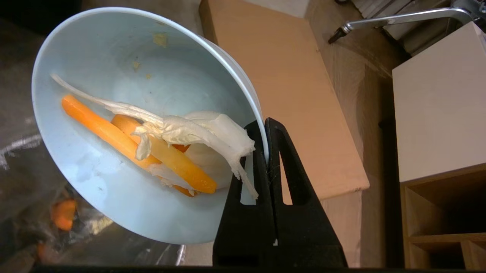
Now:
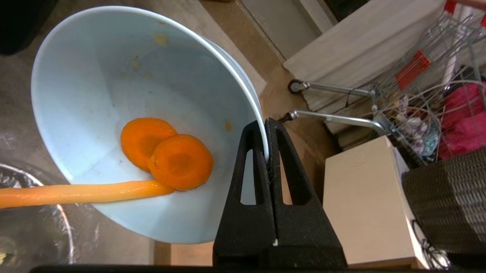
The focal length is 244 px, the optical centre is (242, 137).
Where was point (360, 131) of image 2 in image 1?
[433, 27]
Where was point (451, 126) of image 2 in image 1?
out of view
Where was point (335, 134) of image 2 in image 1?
[399, 40]
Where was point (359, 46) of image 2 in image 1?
out of view
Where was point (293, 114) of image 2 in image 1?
[346, 28]
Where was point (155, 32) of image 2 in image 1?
on the gripper
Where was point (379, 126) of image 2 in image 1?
[462, 11]
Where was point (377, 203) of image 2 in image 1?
[466, 105]
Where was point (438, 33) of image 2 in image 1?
out of view
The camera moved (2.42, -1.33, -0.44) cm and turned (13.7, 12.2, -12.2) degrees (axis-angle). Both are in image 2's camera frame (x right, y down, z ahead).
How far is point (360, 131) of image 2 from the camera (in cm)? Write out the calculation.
Match in image 1: (433, 27)
Lens distortion: small
With the camera's turn undone = (433, 27) rotated by (-13.7, -12.2, 12.2) degrees = (363, 130)
Parallax in x = 363 - 360 = 3 px, too small to triangulate
Depth ≈ 155.4 cm
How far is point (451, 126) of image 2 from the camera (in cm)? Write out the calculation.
Match in image 1: out of view, so can't triangulate
Depth ≈ 104.9 cm
